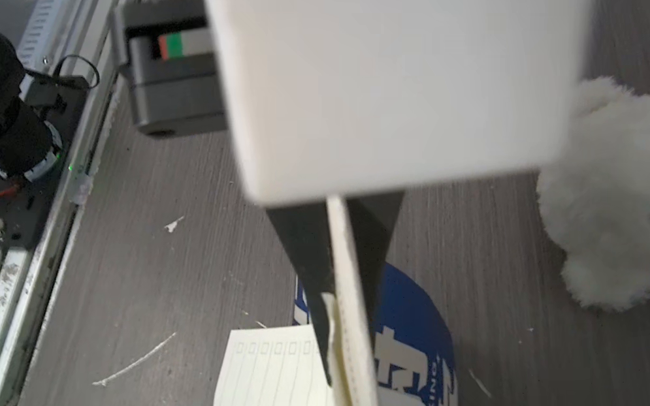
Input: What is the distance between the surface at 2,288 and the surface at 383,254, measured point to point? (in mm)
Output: It's about 430mm.
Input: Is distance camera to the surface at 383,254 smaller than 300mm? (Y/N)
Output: Y
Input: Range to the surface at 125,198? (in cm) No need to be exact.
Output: Close to 43cm.
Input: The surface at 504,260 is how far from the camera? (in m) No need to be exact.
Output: 0.37m from the camera.
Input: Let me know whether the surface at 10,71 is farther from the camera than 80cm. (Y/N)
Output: N
